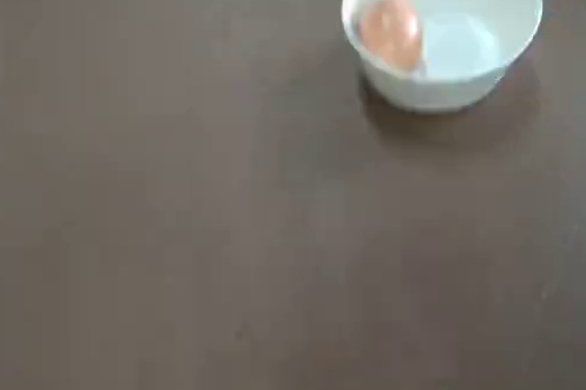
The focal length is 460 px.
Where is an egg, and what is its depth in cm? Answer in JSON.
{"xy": [390, 32], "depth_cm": 29.9}
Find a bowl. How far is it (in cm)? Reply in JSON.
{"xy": [456, 47], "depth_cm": 32.5}
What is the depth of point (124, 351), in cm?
27.6
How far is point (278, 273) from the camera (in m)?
0.283
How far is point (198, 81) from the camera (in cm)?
33.9
